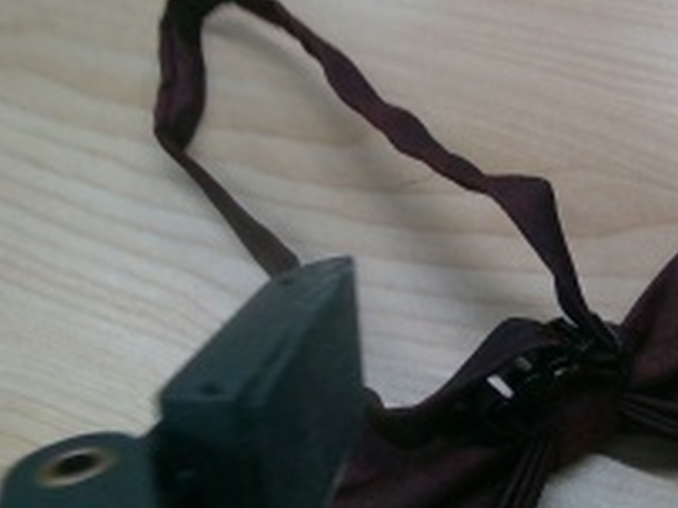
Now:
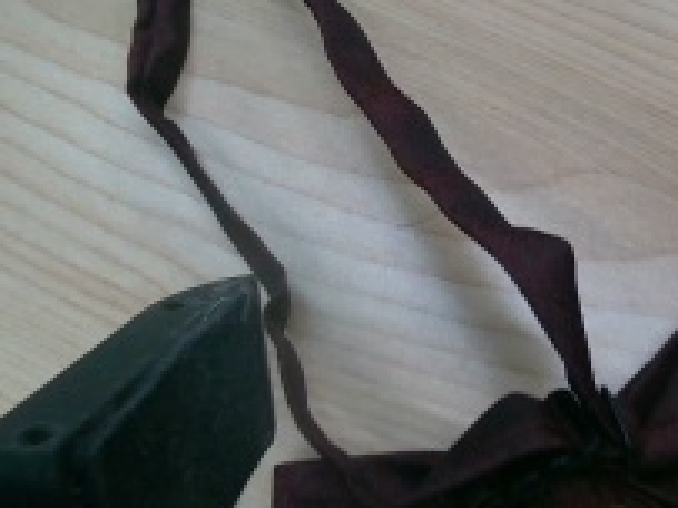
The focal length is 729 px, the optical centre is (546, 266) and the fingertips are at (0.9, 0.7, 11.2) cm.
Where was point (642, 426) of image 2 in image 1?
[635, 351]
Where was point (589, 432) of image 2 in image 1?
[584, 338]
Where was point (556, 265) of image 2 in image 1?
[536, 196]
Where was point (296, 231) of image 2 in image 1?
[305, 238]
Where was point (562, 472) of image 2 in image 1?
[563, 377]
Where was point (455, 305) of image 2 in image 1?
[452, 286]
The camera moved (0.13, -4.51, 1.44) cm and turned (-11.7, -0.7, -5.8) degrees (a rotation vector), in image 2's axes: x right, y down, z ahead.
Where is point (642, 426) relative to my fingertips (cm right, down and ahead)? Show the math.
In image 1: (635, 351)
Lens distortion: small
With the camera's turn undone = (635, 351) rotated by (11.7, 0.7, 5.8) degrees = (642, 211)
Disparity in y = 211 - 426 = -215 px
Pixels from centre = 211 - 266 = -55 px
Depth = (focal length * move down - pixels from centre * move ahead) / disparity = (729 * (-4.51) - (-55) * 1.44) / (-215) = (-3287.79 - (-79.2)) / (-215) = -3208.59 / (-215) = 14.9 cm
Right of the camera = (x - centre x) * depth / focal length = (642 - 546) * 14.9 / 729 = 2.0 cm
Down from the camera = (y - centre y) * depth / focal length = (426 - 266) * 14.9 / 729 = 3.3 cm
From the fingertips = (right, down, depth) - fingertips = (2.0, 3.3, 14.9) - (0.9, 0.7, 11.2) = (1.1, 2.6, 3.7) cm
Between the fingers? no
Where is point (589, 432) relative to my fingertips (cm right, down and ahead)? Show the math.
In image 1: (584, 338)
Lens distortion: small
With the camera's turn undone = (584, 338) rotated by (11.7, 0.7, 5.8) degrees = (593, 193)
Disparity in y = 193 - 432 = -239 px
Pixels from centre = 193 - 266 = -73 px
Depth = (focal length * move down - pixels from centre * move ahead) / disparity = (729 * (-4.51) - (-73) * 1.44) / (-239) = (-3287.79 - (-105.12)) / (-239) = -3182.67 / (-239) = 13.3 cm
Right of the camera = (x - centre x) * depth / focal length = (589 - 546) * 13.3 / 729 = 0.8 cm
Down from the camera = (y - centre y) * depth / focal length = (432 - 266) * 13.3 / 729 = 3.0 cm
From the fingertips = (right, down, depth) - fingertips = (0.8, 3.0, 13.3) - (0.9, 0.7, 11.2) = (-0.1, 2.3, 2.1) cm
Between the fingers? no
